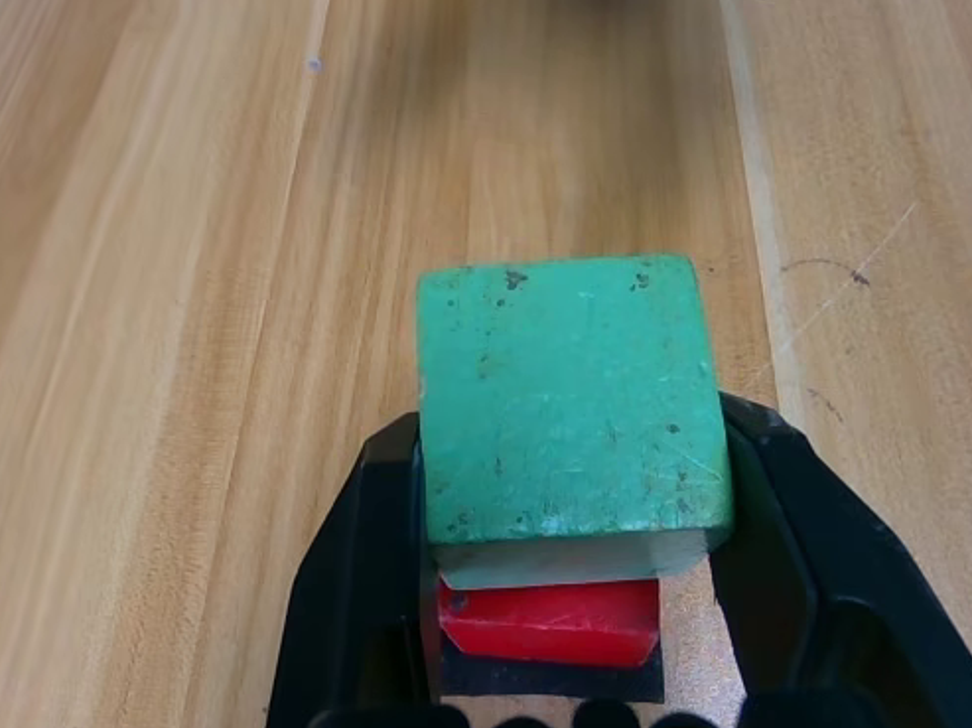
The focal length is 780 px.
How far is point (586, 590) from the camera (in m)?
0.138
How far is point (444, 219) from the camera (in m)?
0.233
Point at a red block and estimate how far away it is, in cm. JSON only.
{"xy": [602, 622], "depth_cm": 13.6}
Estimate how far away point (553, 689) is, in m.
0.169
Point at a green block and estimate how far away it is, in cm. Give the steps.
Position in the image: (574, 438)
Opposite edges: (420, 431), (719, 412)
Apparent size = √((719 − 420)² + (431 − 412)²) = 300 px
Physical size ≈ 3.9 cm
Depth = focal length × physical size ÷ apparent size = 780 × 3.9 ÷ 300 = 10.1 cm
